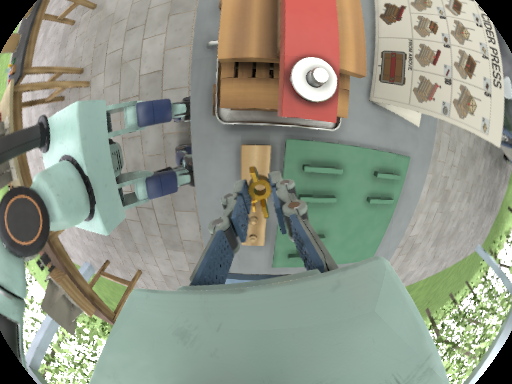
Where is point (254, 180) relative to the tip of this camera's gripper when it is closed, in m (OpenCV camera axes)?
(-0.005, -0.013, -0.009)

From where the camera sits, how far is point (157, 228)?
1373mm

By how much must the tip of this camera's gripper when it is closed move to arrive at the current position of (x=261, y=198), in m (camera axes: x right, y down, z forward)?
(0.002, 0.004, 0.012)

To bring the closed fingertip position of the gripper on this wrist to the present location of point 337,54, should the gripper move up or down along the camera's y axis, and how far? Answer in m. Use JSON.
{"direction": "up", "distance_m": 0.104}

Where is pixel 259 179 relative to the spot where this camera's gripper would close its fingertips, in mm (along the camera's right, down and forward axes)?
(0, -15, 4)

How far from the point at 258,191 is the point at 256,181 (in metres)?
0.030

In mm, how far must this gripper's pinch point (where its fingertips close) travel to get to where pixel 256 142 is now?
206

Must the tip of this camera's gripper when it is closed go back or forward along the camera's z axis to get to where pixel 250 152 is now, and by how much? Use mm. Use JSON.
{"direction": "forward", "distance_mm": 177}

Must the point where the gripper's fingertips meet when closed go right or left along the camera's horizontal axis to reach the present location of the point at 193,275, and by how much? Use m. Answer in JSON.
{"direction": "left", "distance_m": 0.035}

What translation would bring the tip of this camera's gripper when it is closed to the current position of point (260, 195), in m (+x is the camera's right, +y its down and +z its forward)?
(0.001, 0.001, 0.012)

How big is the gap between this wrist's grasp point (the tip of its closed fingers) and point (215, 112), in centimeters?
18.3

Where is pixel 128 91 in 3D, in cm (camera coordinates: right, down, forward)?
(-92.5, -72.9, 88.8)

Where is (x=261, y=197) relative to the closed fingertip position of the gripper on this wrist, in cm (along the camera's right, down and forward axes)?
(0.2, 0.3, 1.1)

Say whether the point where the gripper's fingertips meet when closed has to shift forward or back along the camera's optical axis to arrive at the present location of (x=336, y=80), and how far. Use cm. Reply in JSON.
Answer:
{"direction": "back", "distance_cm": 7.4}

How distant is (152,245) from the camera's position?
1468 millimetres

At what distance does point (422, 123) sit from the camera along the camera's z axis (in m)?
0.301

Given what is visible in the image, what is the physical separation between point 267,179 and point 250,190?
21 mm

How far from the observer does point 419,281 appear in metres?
1.929

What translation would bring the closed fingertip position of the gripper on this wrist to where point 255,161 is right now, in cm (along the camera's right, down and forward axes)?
(-0.5, -6.5, 18.5)

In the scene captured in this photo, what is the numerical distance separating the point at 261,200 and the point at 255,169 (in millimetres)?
36
